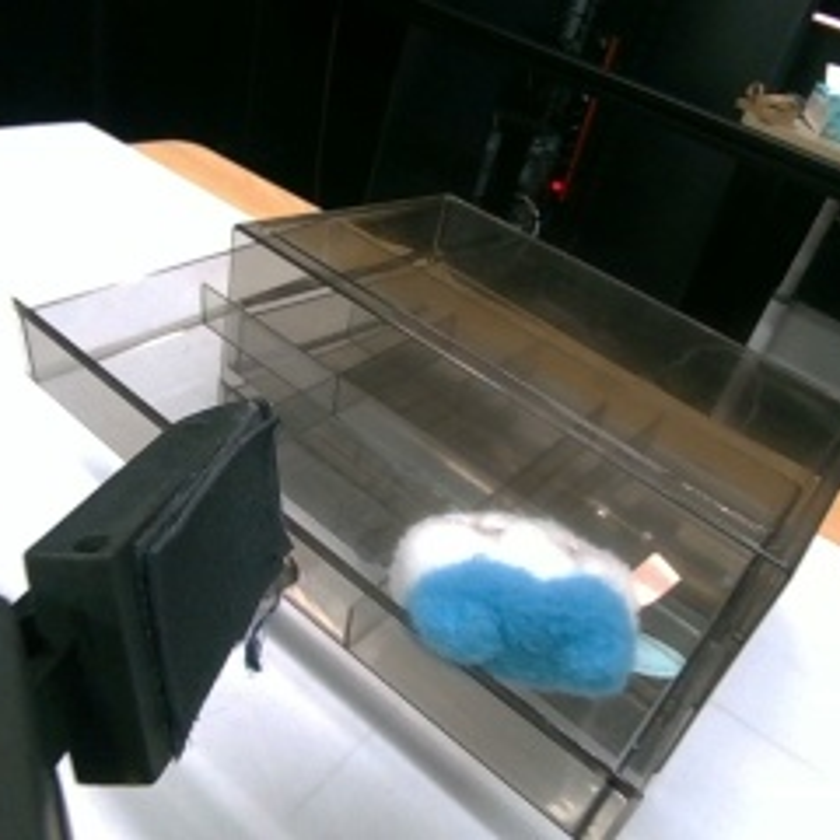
Q1. 65 mm wide hole, the plush toy located at (x=516, y=596) pass or not
Answer yes or no.
A1. yes

Q2. The length of the plush toy located at (x=516, y=596) is what in mm? Digits only.
A2. 60

